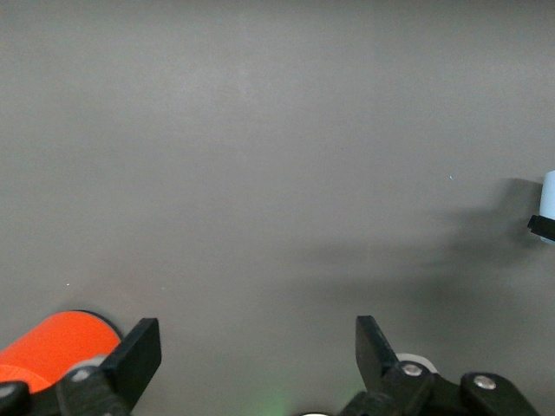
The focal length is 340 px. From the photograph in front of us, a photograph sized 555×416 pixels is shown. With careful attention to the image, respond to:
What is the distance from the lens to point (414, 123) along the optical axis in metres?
0.555

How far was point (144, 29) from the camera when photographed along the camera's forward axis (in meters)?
0.549

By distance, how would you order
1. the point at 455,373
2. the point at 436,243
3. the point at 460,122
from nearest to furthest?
1. the point at 460,122
2. the point at 436,243
3. the point at 455,373

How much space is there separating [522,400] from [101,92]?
657 millimetres

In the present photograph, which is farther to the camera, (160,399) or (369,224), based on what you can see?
(160,399)

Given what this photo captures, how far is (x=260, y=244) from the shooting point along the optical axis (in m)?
0.602

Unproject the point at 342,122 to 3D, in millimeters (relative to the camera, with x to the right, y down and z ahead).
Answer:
(103, -149, 560)

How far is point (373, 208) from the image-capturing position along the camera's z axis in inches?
22.90

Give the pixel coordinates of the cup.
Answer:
(549,194)

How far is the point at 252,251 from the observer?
1.984 feet

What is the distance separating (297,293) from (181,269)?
21.6 centimetres

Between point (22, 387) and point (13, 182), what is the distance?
2.123ft

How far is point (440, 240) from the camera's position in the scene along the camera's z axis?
586 millimetres

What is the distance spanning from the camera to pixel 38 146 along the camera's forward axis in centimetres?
58.9

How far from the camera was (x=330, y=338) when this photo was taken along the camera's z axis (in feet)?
2.055

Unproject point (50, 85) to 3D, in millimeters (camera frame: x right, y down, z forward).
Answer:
(-393, -217, 570)

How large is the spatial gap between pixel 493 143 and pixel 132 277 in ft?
2.224

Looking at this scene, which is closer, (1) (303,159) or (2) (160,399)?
(1) (303,159)
